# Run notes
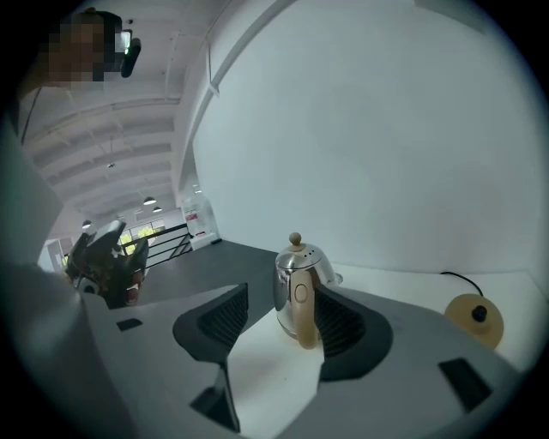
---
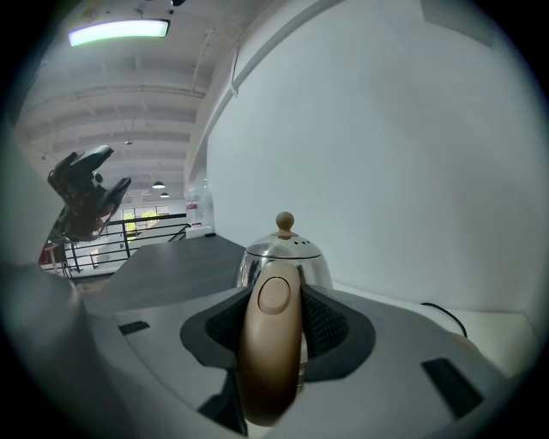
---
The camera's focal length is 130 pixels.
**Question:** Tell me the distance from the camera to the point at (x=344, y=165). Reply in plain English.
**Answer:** Looks like 33.3 cm.

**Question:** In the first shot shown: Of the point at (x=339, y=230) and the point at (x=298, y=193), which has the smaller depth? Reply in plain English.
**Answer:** The point at (x=339, y=230) sits closer.

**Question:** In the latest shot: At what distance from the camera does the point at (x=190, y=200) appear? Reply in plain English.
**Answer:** It's 126.6 cm away.

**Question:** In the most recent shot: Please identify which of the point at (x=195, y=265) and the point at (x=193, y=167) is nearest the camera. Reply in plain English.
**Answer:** Looks like the point at (x=195, y=265).

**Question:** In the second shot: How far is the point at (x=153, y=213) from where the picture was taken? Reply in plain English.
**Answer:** Roughly 413.2 cm.

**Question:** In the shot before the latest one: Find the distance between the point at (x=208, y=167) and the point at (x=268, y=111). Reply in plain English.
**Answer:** I get 89.3 cm.

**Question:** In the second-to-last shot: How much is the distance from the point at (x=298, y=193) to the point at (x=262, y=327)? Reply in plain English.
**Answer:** ~46.1 cm

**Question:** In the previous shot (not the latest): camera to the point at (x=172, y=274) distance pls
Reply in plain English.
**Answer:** Depth: 69.3 cm.

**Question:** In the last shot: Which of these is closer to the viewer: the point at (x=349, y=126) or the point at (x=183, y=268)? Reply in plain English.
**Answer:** The point at (x=349, y=126) is closer to the camera.

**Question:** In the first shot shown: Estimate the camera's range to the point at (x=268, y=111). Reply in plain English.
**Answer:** Roughly 49.6 cm.

